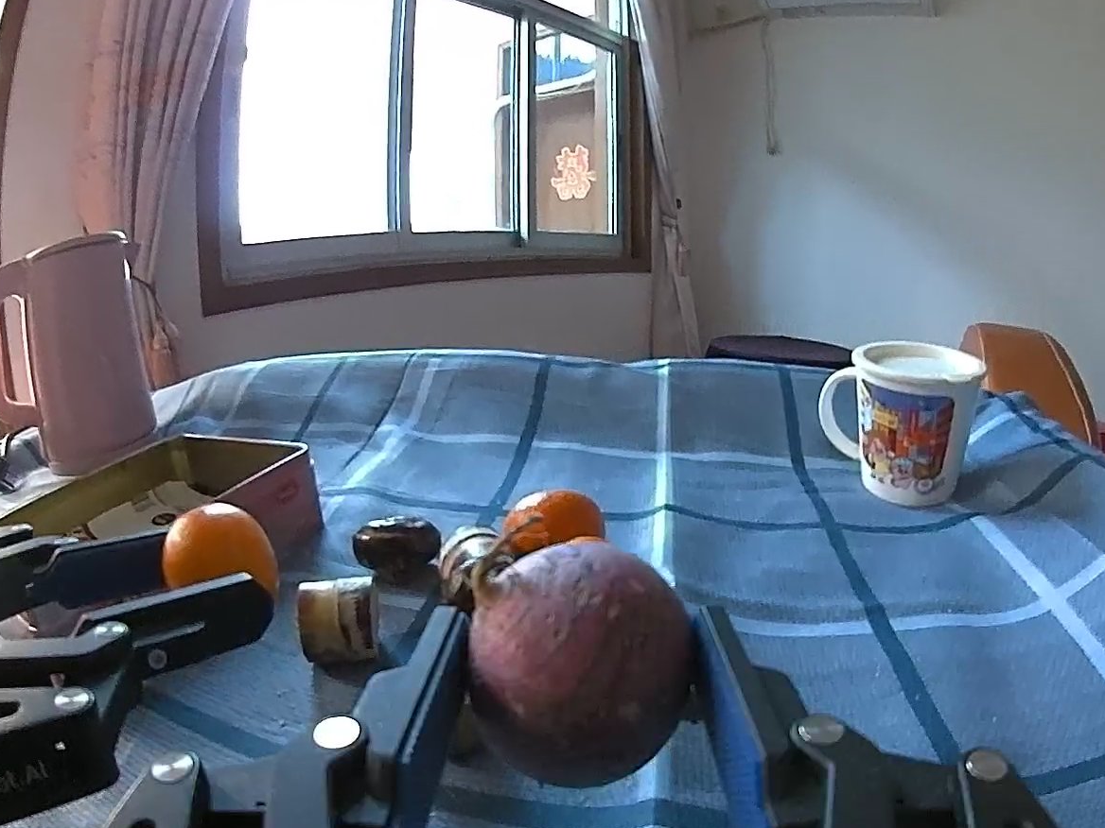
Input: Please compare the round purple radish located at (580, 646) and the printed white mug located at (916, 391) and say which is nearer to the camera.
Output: round purple radish
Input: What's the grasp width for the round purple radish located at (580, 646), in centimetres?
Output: 4.2
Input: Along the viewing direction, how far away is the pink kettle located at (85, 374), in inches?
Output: 15.8
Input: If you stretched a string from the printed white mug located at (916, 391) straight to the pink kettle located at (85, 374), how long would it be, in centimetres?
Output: 69.0
